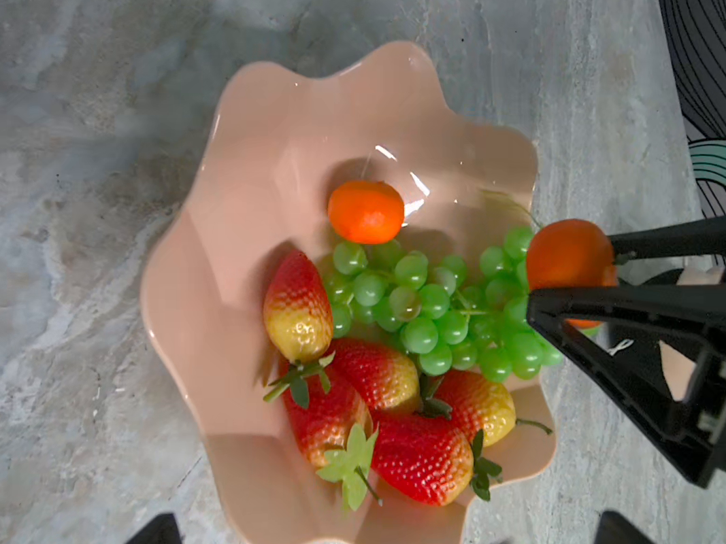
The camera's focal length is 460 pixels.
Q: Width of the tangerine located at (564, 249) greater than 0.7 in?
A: yes
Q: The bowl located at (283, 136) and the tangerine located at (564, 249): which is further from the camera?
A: the bowl
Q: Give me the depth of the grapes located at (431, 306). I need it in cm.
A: 25.1 cm
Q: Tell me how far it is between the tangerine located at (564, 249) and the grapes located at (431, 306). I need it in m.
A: 0.086 m
